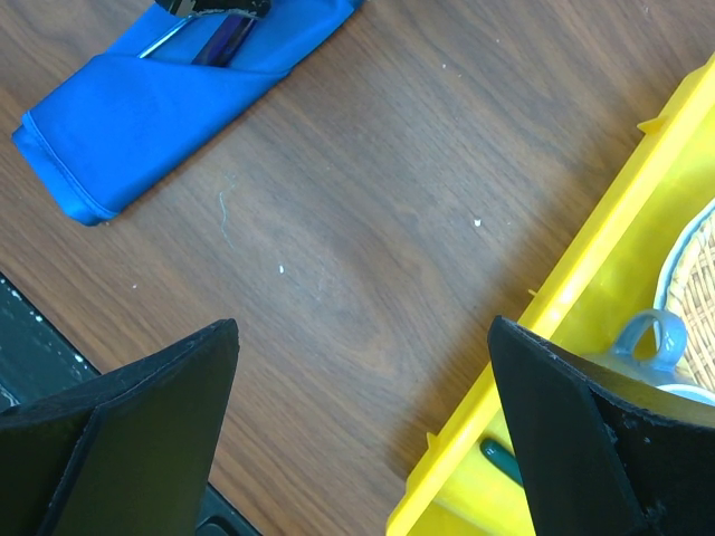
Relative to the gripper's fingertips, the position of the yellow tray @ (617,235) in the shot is higher.
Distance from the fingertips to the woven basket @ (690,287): 223 mm.
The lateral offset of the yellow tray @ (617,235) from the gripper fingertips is 136 mm right.
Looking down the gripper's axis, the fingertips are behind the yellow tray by 85 mm.
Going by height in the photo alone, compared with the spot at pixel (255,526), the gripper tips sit higher.
